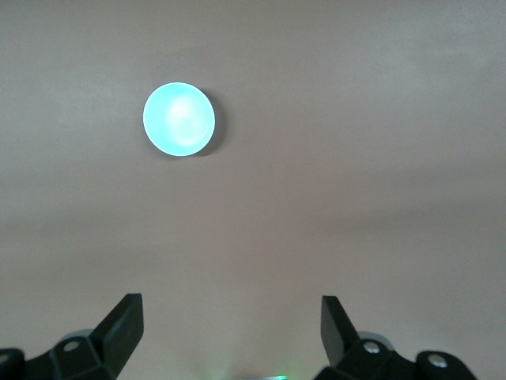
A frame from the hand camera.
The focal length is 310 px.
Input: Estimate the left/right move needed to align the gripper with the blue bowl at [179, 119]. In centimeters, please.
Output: 11.9 cm left
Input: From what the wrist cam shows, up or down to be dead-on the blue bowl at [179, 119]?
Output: up
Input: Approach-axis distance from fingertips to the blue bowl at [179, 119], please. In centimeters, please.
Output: 40.0 cm
